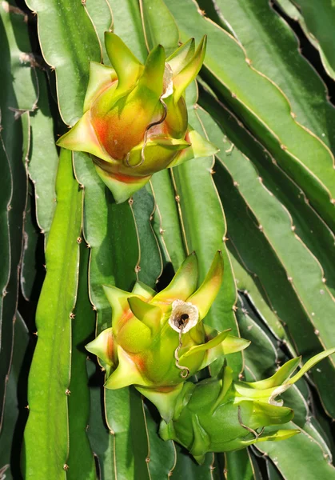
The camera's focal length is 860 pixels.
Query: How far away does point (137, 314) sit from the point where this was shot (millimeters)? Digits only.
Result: 605
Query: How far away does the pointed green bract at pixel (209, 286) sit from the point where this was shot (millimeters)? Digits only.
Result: 625
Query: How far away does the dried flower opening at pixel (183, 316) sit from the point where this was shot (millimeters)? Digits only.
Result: 609
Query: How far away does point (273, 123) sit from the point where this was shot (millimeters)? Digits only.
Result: 790
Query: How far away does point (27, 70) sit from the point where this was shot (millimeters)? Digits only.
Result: 757
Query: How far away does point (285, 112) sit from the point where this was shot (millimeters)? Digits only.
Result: 792
